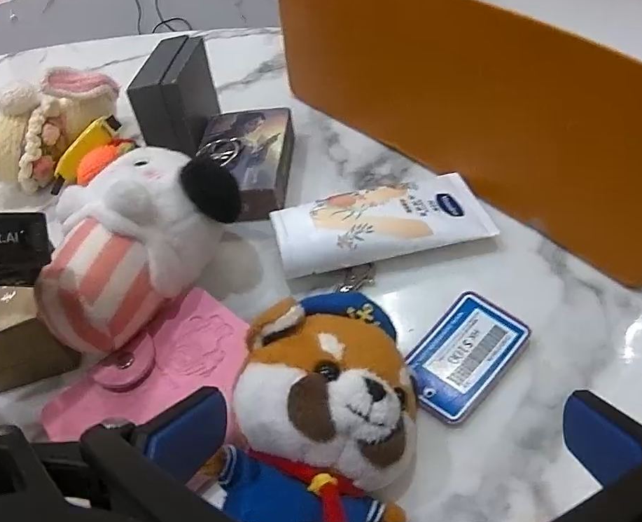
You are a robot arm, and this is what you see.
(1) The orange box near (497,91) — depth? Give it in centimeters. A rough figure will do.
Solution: The range from the camera to the orange box near (497,91) is 24 cm.
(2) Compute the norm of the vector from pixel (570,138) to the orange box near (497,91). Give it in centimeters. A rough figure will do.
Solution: The straight-line distance between pixel (570,138) and the orange box near (497,91) is 4 cm.
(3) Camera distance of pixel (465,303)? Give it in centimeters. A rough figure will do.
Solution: Pixel (465,303) appears at a camera distance of 24 cm.
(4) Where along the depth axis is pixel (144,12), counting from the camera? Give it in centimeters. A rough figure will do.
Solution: Seen from the camera, pixel (144,12) lies at a depth of 140 cm.
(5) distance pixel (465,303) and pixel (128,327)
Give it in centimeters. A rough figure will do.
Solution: Pixel (465,303) and pixel (128,327) are 16 cm apart.
